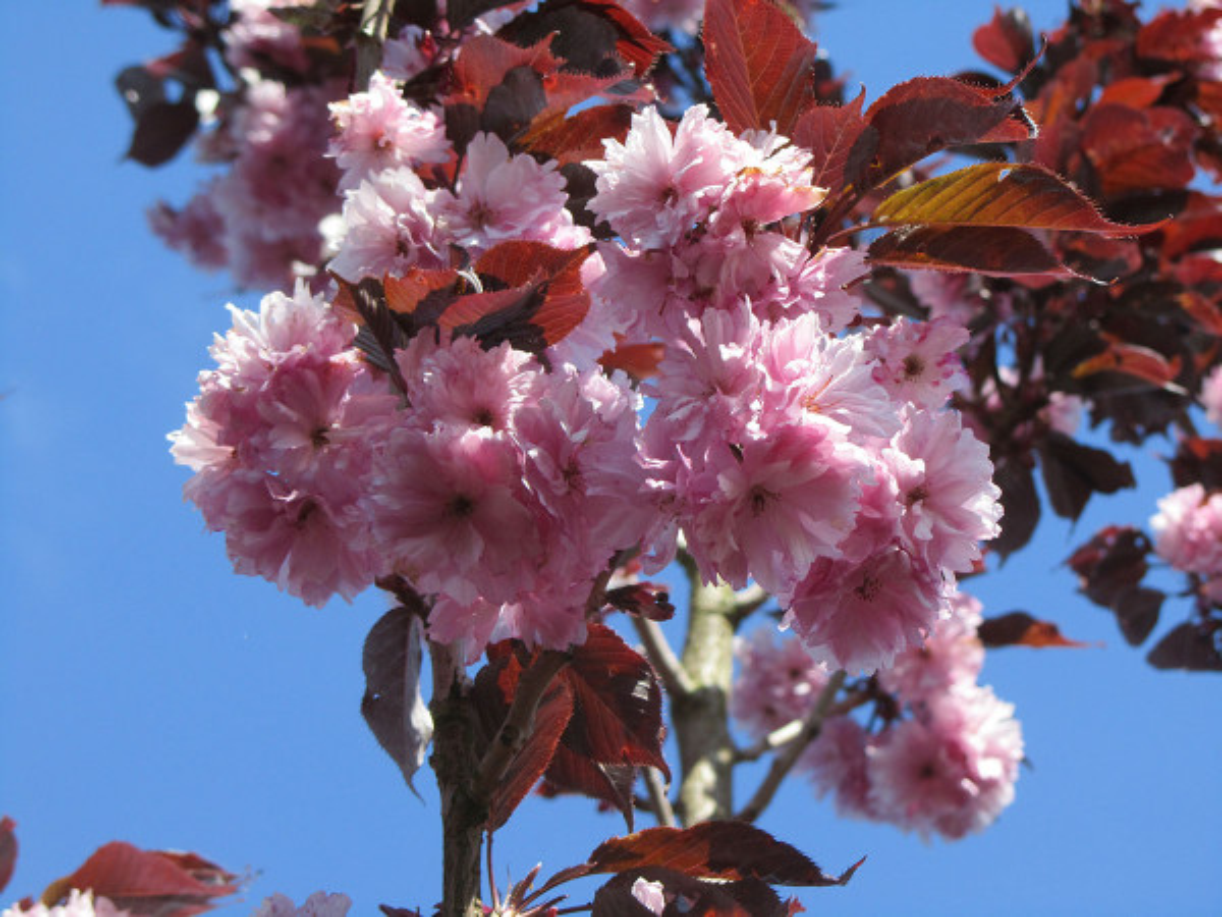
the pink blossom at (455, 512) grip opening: 0.054 meters
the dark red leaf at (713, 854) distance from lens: 0.555 meters
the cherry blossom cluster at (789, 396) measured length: 0.162 meters
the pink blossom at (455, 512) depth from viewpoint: 0.478 meters
